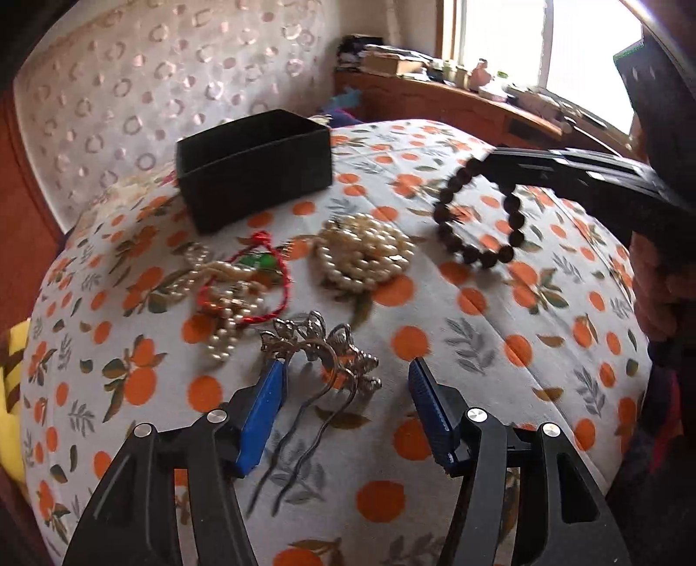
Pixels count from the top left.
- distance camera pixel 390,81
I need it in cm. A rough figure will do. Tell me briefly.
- 132 centimeters.
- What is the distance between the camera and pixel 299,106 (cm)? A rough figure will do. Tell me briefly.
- Close to 172 centimeters.
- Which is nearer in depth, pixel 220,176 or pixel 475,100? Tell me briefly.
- Going with pixel 220,176.
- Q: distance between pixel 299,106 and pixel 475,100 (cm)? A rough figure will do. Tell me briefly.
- The distance is about 139 centimeters.
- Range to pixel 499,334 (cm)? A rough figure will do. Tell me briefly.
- About 14 centimeters from the camera.
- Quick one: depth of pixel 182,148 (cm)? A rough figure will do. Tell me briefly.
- The depth is 22 centimeters.
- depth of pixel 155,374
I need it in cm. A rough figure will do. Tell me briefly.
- 12 centimeters or so.
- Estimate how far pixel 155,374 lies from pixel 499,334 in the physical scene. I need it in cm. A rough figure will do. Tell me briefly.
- Close to 20 centimeters.
